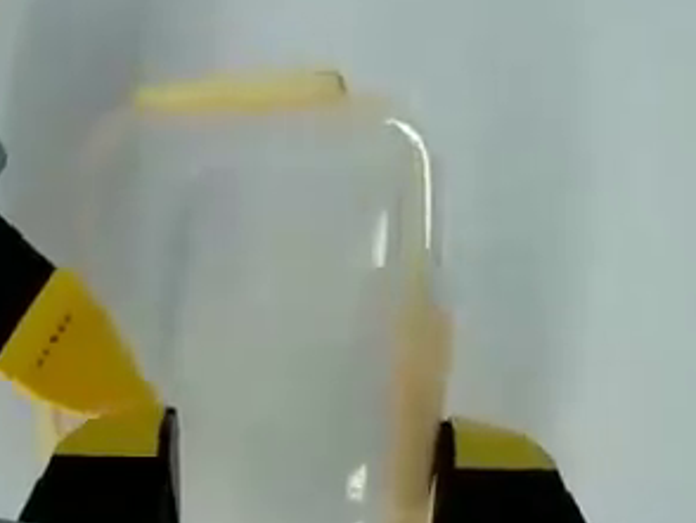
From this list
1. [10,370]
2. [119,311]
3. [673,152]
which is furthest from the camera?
[119,311]

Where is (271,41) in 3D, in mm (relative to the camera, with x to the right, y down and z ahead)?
(-33, -99, 208)

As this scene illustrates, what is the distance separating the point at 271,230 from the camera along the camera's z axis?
0.202 meters

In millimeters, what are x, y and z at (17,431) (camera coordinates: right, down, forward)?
(-172, 98, 215)

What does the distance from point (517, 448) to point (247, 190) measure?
0.151 meters

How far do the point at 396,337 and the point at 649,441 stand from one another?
0.397ft

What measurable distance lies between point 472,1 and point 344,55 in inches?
2.50

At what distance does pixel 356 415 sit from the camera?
19.3 cm

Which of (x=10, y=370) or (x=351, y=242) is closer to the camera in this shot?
(x=10, y=370)

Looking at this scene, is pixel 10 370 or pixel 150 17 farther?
pixel 150 17

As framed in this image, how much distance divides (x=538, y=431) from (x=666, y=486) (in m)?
0.073

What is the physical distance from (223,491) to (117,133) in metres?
0.173

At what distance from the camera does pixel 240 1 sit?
0.211 meters

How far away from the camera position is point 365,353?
0.637 ft

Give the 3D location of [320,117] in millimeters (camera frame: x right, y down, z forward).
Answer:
(-11, -60, 202)

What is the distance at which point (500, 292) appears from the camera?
0.617 feet

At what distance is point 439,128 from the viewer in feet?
0.640

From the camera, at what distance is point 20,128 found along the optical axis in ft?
0.745

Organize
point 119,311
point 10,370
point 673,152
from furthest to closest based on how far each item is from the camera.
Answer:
point 119,311 → point 673,152 → point 10,370

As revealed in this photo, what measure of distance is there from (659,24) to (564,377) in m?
0.163

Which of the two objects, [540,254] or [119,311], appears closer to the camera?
[540,254]

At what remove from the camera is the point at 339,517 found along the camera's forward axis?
191 mm

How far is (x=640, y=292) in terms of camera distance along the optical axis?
0.179 metres
